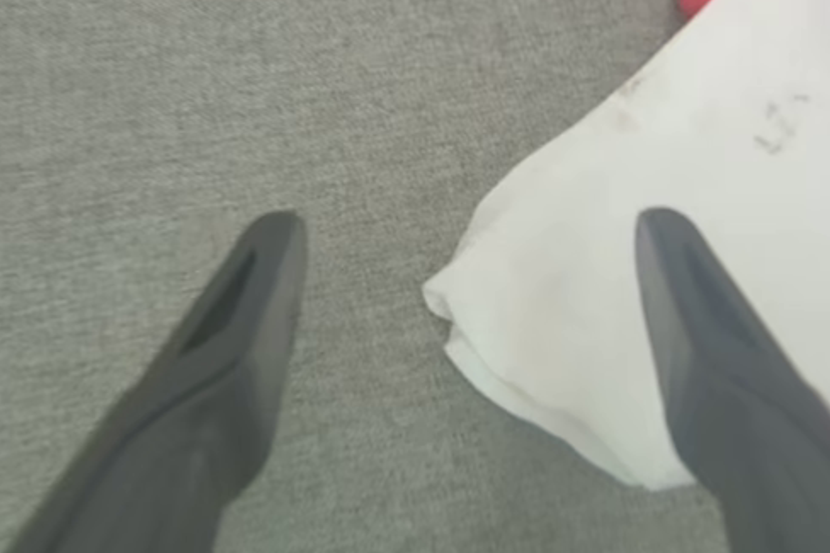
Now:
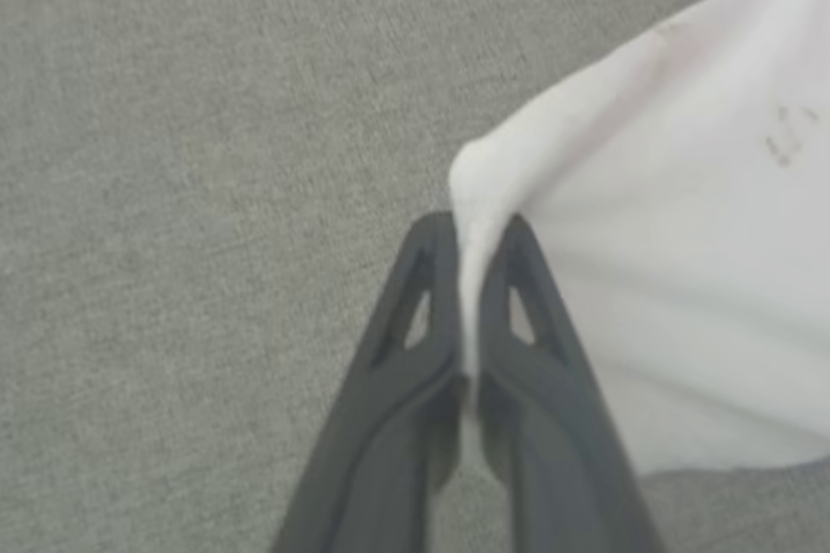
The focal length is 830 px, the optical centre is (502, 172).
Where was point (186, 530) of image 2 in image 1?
[39, 225]
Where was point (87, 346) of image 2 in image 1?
out of view
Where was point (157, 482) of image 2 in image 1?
[11, 170]
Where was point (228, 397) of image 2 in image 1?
[109, 92]
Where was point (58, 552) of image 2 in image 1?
out of view
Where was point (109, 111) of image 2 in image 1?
out of view
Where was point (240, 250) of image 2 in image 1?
out of view
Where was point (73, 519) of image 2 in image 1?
out of view
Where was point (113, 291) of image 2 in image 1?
out of view
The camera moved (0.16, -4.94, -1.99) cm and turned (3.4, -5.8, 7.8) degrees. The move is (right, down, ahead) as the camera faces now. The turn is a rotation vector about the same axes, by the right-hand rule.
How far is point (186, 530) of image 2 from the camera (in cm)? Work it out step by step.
Same point in image 1: (39, 225)
Lens distortion: small
Without the rotation = (39, 225) rotated by (-3.4, 5.8, -7.8) degrees = (154, 325)
Shift in y = 325 - 530 = -205 px
Pixels from centre = 325 - 172 = 153 px
Depth = (focal length * move down - pixels from centre * move ahead) / shift = (830 * (-4.94) - 153 * (-1.99)) / (-205) = (-4100.2 - (-304.47)) / (-205) = -3795.73 / (-205) = 18.5 cm
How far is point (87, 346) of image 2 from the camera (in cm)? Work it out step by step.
Same point in image 1: out of view, so can't triangulate
Depth: about 20.0 cm
